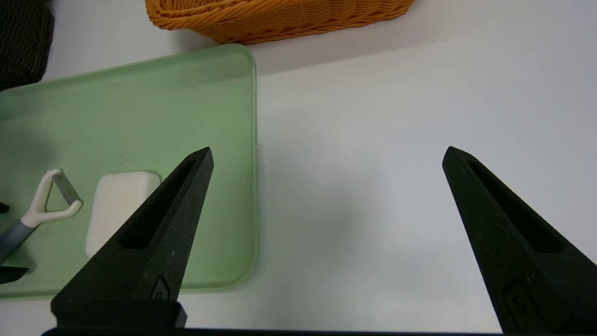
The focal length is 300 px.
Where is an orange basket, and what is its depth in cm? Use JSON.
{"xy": [241, 21], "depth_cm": 29.8}
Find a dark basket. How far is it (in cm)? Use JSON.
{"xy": [25, 14], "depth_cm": 39.9}
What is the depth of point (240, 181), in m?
0.309
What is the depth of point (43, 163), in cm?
37.0
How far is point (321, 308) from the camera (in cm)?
25.8
